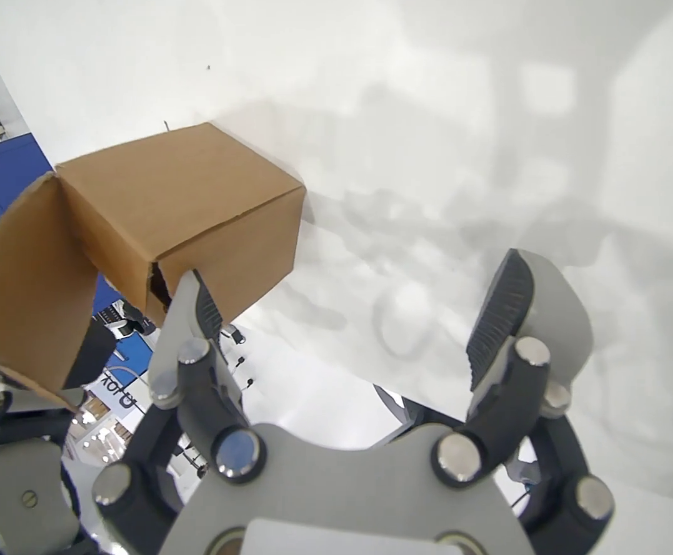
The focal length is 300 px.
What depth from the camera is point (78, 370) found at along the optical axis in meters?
0.17

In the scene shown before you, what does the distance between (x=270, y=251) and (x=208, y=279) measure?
3.8 cm

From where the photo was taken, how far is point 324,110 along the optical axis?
12.1 cm

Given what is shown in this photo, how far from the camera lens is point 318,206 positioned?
0.16m

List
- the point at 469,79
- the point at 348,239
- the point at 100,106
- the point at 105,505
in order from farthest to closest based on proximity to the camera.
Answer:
the point at 100,106
the point at 348,239
the point at 469,79
the point at 105,505

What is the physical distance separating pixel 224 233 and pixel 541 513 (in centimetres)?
12.6

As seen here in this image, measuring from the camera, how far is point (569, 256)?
3.87 inches

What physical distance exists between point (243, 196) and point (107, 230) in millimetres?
53

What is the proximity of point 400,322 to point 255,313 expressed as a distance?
0.542ft

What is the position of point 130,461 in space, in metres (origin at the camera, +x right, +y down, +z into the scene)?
(-0.048, 0.043, 0.072)

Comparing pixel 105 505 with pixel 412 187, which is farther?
pixel 412 187

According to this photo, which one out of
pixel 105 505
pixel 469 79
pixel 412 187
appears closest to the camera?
pixel 105 505

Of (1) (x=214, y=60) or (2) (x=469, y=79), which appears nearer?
(2) (x=469, y=79)

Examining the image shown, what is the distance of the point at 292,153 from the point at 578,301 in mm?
128

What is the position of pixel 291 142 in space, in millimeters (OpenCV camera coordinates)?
(-20, -65, 141)

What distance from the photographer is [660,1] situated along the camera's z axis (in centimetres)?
5.3

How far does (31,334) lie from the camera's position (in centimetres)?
11.7

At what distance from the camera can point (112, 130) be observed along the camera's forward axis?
25.9cm

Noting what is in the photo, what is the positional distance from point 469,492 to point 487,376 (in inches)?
1.15

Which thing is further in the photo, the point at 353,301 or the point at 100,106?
the point at 100,106

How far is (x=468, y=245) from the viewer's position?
0.387 feet

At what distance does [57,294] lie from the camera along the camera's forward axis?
0.13 metres

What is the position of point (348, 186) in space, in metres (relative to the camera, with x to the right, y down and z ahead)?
(0.008, -0.042, 0.137)
